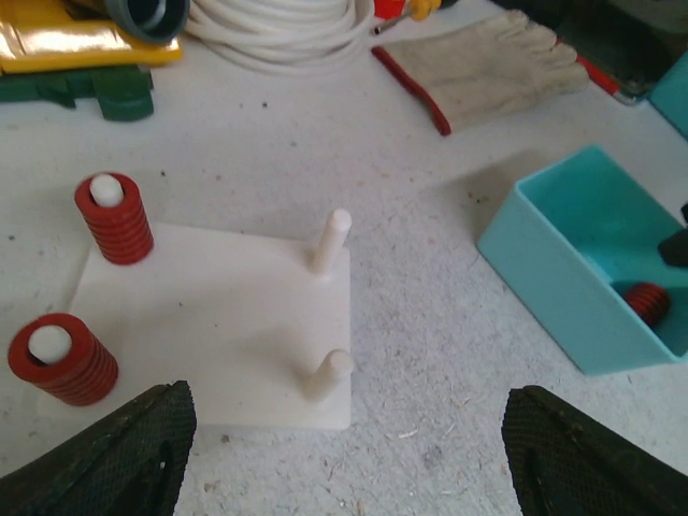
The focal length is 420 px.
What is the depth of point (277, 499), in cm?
21.9
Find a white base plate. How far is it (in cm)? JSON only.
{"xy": [226, 312], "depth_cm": 24.9}
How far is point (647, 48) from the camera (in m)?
0.522
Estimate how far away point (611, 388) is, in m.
0.302
